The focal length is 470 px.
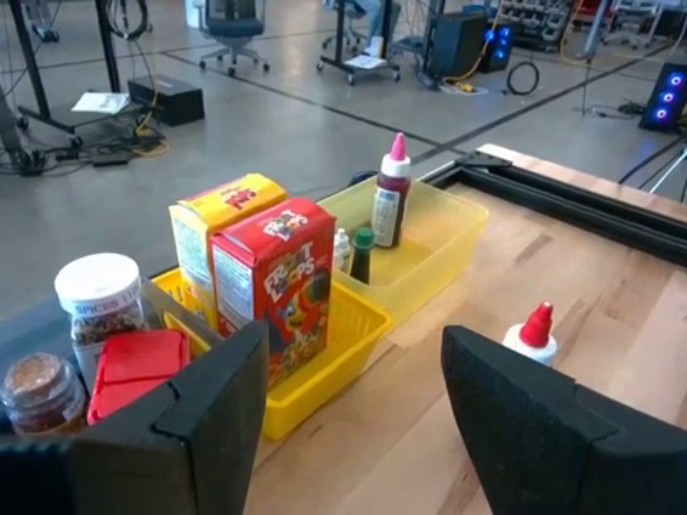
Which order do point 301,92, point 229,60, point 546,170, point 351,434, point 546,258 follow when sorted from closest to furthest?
point 351,434 < point 546,258 < point 546,170 < point 301,92 < point 229,60

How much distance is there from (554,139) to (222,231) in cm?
349.2

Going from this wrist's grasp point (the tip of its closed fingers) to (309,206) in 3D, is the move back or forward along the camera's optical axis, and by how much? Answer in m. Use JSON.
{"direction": "forward", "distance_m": 0.189}

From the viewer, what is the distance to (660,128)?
3513 mm

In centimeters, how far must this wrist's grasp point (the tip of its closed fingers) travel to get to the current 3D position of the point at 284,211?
19.5

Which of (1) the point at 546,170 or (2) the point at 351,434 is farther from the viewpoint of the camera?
(1) the point at 546,170

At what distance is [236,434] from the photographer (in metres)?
0.078

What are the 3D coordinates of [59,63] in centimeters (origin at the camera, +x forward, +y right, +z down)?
(392.7, -251.1, -171.5)

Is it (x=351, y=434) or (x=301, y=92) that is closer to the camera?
(x=351, y=434)

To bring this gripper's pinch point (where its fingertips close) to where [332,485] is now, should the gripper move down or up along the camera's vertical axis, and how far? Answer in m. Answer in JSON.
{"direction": "down", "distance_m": 0.119}

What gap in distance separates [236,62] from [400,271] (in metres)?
4.641

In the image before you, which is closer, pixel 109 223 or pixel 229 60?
pixel 109 223

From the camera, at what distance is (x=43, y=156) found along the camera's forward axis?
8.171 feet

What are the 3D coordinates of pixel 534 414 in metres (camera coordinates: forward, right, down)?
(0.072, 0.029, 0.024)

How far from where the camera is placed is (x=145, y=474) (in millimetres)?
45

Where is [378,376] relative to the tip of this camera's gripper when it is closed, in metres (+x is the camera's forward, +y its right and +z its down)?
(0.245, 0.023, 0.071)

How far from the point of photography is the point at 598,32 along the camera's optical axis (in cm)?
543.2

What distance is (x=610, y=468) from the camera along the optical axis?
2.23 inches

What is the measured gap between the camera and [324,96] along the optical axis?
380.5 centimetres

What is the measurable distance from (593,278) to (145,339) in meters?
0.435

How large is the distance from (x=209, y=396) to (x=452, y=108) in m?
3.974

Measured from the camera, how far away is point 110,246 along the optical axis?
1.909 meters

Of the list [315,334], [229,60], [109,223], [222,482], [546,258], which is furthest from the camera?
[229,60]

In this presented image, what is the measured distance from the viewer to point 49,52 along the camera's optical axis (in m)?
4.235

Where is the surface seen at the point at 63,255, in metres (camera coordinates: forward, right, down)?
(1.828, -1.151, -0.009)

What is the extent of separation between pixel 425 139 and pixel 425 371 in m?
2.979
